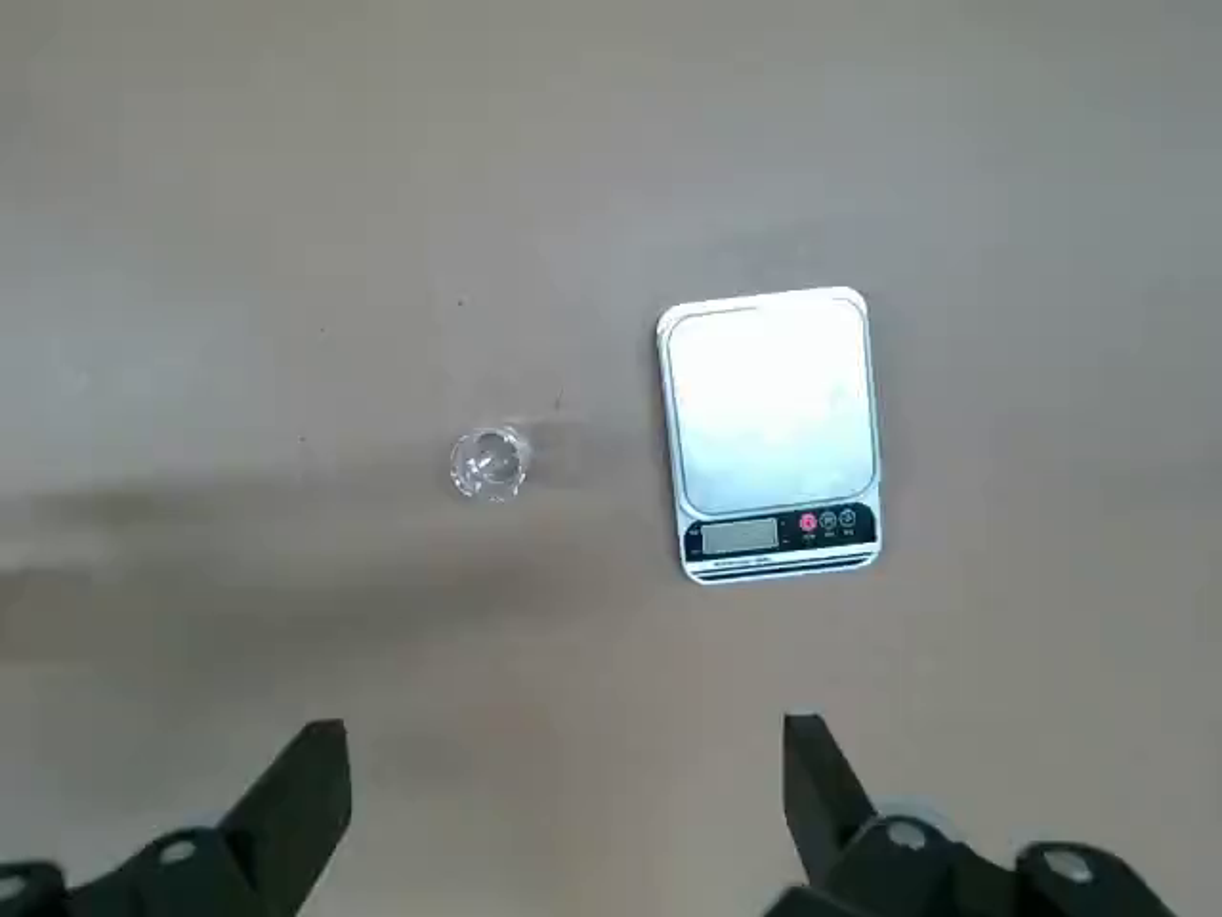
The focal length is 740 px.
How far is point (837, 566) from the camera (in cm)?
54.6
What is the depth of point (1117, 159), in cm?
51.8
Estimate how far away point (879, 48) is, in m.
0.509
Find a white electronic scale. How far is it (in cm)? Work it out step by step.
Position in the image: (770, 432)
Opposite edges: (759, 296), (787, 575)
Size in the image = √((787 - 759)² + (575 - 296)²) = 280 px
Real size ≈ 20.3 cm
Distance = focal length × real size / size in the image = 740 × 20.3 / 280 = 53.6 cm
